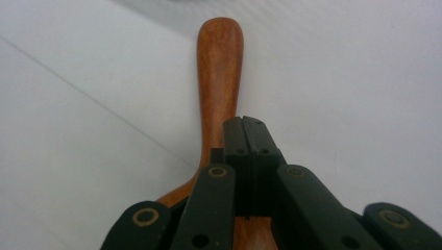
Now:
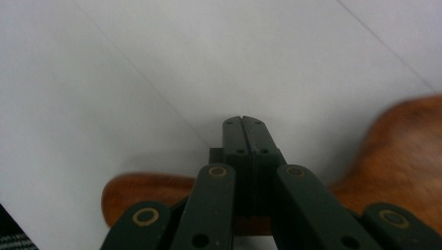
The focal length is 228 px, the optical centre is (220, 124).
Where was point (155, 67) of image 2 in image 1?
[27, 198]
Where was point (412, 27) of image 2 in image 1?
[183, 138]
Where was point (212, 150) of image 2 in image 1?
on the gripper
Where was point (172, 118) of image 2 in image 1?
[43, 233]
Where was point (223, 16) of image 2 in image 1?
[66, 154]
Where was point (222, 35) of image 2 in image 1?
[68, 167]
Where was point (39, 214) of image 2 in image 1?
out of view
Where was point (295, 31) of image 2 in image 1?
[113, 155]
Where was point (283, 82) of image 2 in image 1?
[111, 191]
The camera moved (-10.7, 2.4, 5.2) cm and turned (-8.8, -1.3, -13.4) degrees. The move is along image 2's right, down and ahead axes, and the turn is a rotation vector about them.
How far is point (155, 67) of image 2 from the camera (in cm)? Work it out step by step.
Same point in image 1: (27, 198)
Lens distortion: small
Without the rotation = (27, 198) rotated by (8.8, 1.3, 13.4) degrees = (32, 117)
Disparity in x = 32 − 155 = -123 px
Pixels from centre = 32 − 220 = -188 px
Depth = (focal length × move right − pixels from centre × move ahead) / disparity = (228 × (-10.7) − (-188) × 5.2) / (-123) = (-2439.6 − (-977.6)) / (-123) = -1462 / (-123) = 11.9 cm
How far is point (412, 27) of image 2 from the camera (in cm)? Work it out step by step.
Same point in image 1: (183, 138)
Lens distortion: small
Without the rotation = (183, 138) rotated by (8.8, 1.3, 13.4) degrees = (190, 95)
Disparity in x = 190 − 412 = -222 px
Pixels from centre = 190 − 220 = -30 px
Depth = (focal length × move right − pixels from centre × move ahead) / disparity = (228 × (-10.7) − (-30) × 5.2) / (-222) = (-2439.6 − (-156)) / (-222) = -2283.6 / (-222) = 10.3 cm
